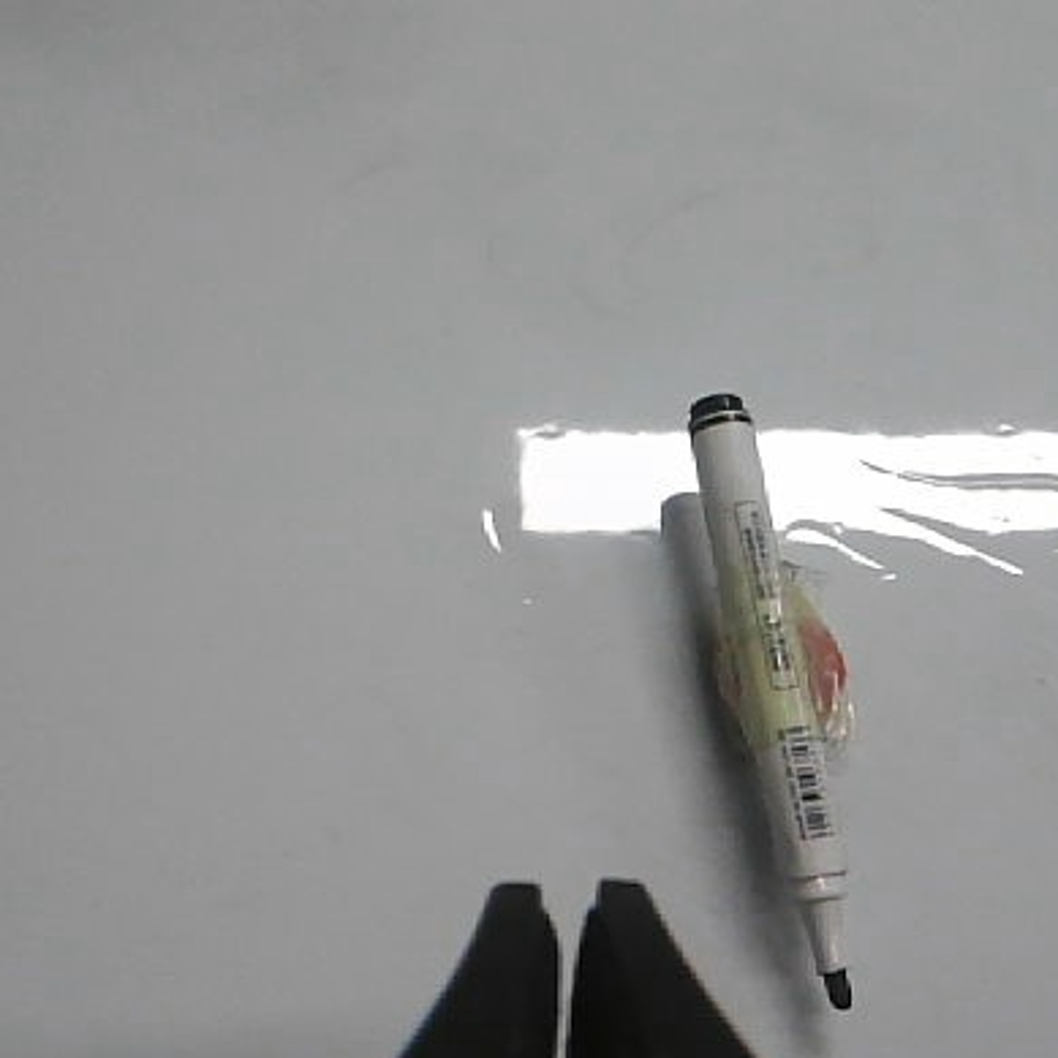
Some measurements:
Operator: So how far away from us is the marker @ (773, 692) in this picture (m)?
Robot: 0.291 meters
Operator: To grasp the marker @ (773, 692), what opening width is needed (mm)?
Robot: 16 millimeters
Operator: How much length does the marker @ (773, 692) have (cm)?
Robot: 13.7 centimeters
